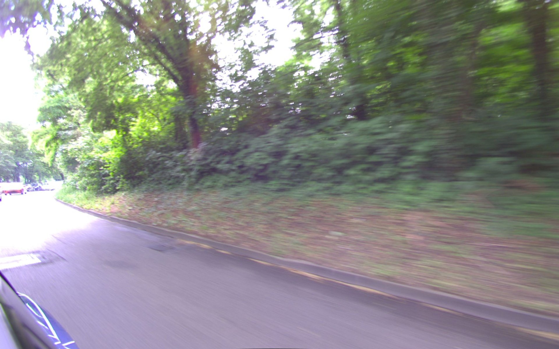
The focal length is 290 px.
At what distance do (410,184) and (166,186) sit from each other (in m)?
9.47

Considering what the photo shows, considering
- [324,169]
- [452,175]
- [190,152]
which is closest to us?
[452,175]

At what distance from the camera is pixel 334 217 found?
6046 mm

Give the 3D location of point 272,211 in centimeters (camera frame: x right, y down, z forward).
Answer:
(-5, 91, 706)

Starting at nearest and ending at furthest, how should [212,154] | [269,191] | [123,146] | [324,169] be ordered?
1. [269,191]
2. [324,169]
3. [212,154]
4. [123,146]

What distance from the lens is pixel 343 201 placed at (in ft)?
21.3

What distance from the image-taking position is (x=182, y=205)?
9675 mm

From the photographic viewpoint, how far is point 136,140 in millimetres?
14826

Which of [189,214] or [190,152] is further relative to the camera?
[190,152]

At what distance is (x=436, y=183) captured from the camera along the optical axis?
18.8 feet

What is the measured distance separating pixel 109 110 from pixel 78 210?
16.8 ft

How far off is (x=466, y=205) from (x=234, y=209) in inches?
208

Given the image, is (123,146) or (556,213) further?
(123,146)

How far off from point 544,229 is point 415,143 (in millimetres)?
2976

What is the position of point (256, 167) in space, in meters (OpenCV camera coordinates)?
(-0.57, -0.16, 8.59)

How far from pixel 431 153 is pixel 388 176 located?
3.15ft

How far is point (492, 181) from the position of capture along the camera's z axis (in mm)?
5198

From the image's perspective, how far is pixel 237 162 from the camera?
9693 mm

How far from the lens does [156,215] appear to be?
9.62 m

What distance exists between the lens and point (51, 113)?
25.4 meters

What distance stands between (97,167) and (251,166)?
40.3 feet

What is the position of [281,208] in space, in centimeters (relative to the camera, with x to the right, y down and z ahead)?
(17, 84, 712)

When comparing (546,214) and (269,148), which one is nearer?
(546,214)
